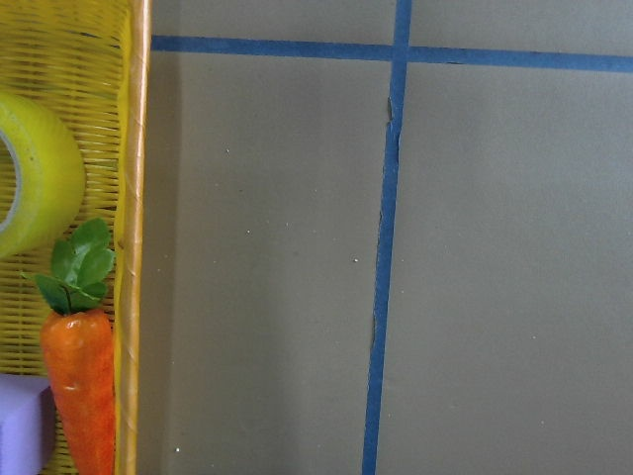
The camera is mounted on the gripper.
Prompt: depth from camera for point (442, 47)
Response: 302 mm.

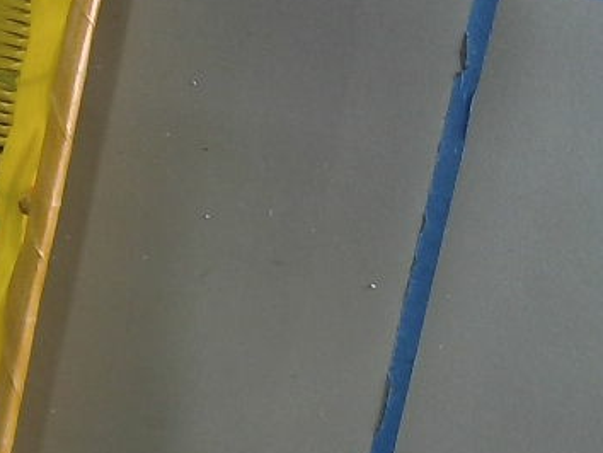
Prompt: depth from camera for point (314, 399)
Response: 346 mm.

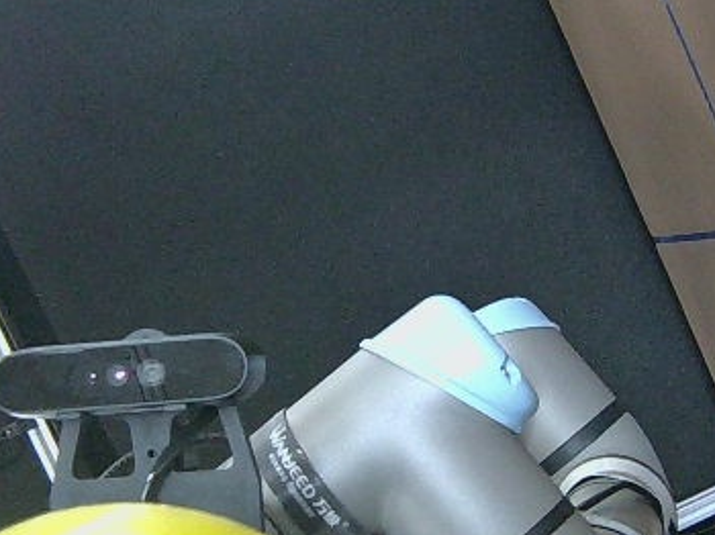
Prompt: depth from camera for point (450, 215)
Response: 1415 mm.

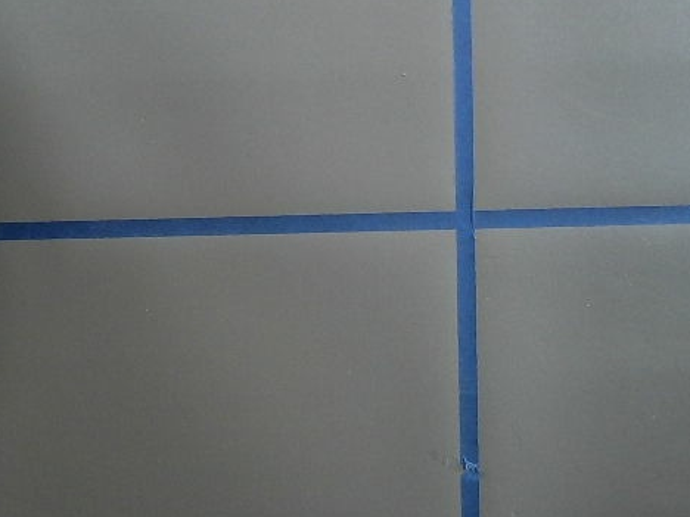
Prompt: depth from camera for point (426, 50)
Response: 373 mm.

